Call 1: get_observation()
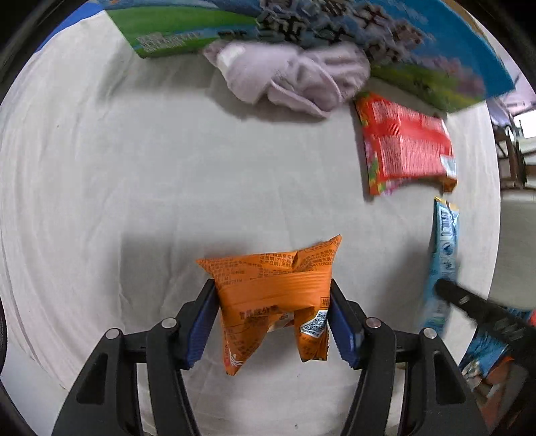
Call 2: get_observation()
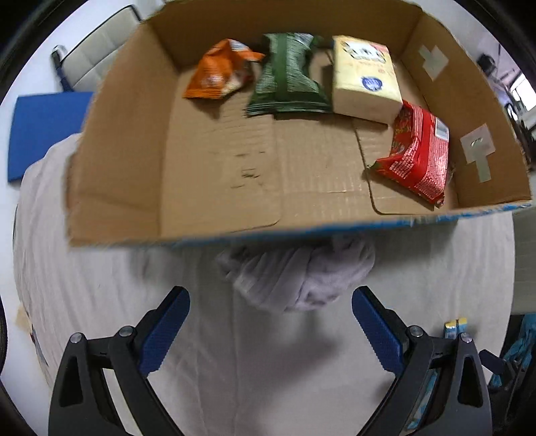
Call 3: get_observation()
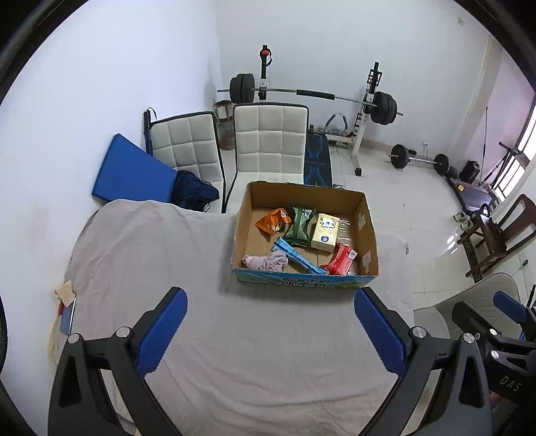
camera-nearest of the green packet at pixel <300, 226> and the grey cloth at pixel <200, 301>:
grey cloth
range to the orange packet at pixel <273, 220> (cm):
53.6
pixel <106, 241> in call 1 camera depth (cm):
12.1
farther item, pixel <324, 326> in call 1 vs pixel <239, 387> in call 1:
pixel <239, 387> in call 1
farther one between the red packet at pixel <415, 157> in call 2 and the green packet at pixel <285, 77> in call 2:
green packet
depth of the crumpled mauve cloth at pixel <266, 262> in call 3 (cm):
46.4
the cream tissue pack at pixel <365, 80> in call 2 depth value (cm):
12.4
